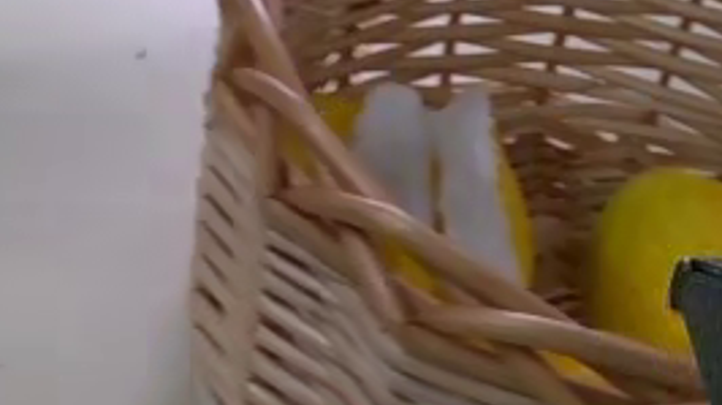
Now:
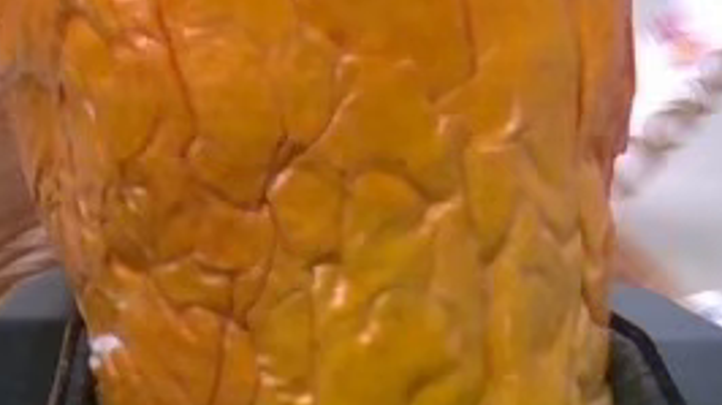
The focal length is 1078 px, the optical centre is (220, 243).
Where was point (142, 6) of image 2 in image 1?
out of view
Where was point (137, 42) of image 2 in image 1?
out of view
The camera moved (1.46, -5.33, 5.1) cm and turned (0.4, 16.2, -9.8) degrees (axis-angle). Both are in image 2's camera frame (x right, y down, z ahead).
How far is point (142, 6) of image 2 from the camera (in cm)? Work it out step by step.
Same point in image 1: out of view, so can't triangulate
Depth ≈ 6.4 cm
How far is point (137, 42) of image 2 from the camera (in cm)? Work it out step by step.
Same point in image 1: out of view, so can't triangulate
Depth ≈ 6.5 cm
